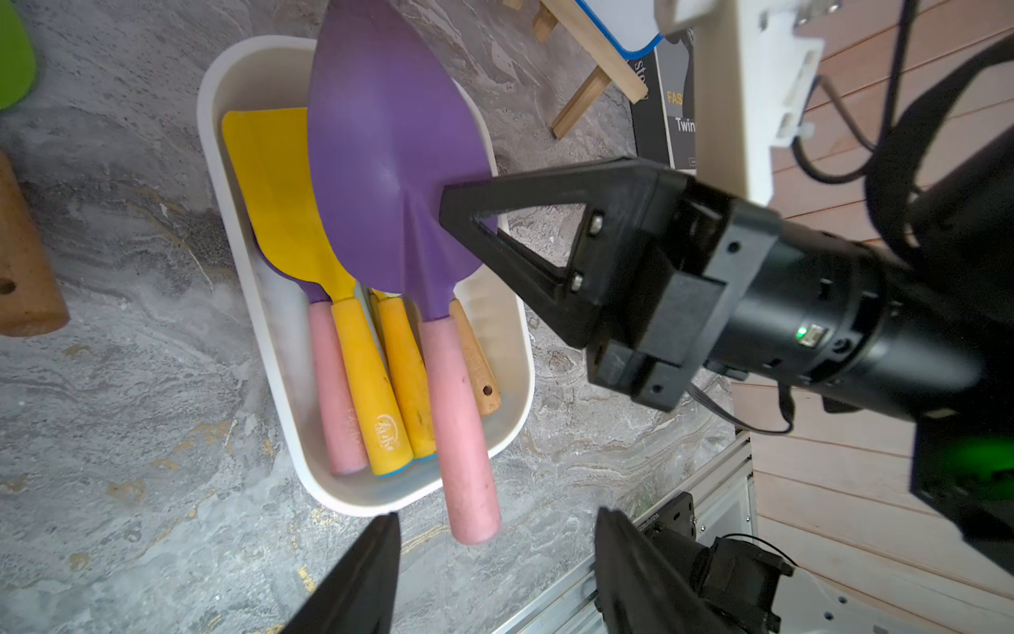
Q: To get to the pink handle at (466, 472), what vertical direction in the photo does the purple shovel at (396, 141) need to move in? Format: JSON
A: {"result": "down"}
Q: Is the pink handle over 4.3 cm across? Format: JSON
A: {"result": false}
